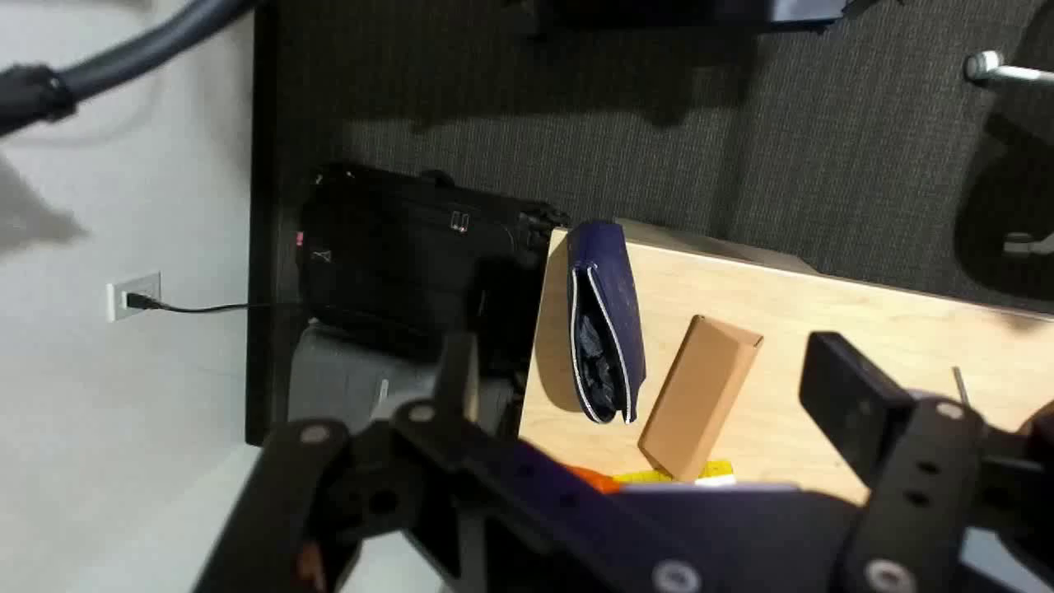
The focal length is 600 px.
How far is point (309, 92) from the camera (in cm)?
141.1
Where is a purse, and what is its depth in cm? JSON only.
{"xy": [602, 291], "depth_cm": 51.3}
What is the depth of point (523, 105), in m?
1.338
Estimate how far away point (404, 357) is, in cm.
135.0
